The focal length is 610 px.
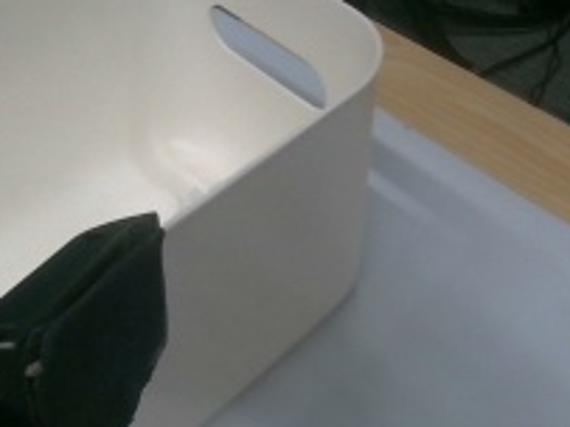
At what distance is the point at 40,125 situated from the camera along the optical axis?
0.334m

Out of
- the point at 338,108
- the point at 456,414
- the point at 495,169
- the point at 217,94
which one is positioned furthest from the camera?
the point at 495,169

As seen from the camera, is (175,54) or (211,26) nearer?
(211,26)

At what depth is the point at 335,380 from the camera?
28.8 centimetres

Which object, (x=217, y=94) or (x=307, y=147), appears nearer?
(x=307, y=147)

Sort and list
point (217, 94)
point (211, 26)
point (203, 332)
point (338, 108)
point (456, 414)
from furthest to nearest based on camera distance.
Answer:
point (217, 94)
point (211, 26)
point (456, 414)
point (203, 332)
point (338, 108)

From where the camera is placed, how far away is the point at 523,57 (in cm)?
141.4

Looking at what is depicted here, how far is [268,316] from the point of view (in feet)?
0.816

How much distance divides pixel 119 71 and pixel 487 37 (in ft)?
4.347

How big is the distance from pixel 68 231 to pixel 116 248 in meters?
0.289

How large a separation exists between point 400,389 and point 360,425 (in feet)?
0.084

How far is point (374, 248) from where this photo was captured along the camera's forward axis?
13.16 inches

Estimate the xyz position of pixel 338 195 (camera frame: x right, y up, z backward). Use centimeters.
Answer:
(2.0, 0.7, -22.9)

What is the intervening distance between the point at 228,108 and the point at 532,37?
135.3 cm

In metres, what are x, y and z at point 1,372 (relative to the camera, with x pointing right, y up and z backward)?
(-0.028, -0.016, -0.064)

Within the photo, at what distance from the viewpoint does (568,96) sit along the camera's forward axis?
4.332 ft

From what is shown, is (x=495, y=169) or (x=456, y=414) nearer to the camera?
(x=456, y=414)

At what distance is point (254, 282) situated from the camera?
0.222 m

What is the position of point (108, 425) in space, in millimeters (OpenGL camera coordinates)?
(-22, -26, -78)

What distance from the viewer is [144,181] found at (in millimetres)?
375

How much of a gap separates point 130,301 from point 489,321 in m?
0.255

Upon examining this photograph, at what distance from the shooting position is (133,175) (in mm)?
375

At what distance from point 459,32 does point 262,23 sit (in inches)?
52.66
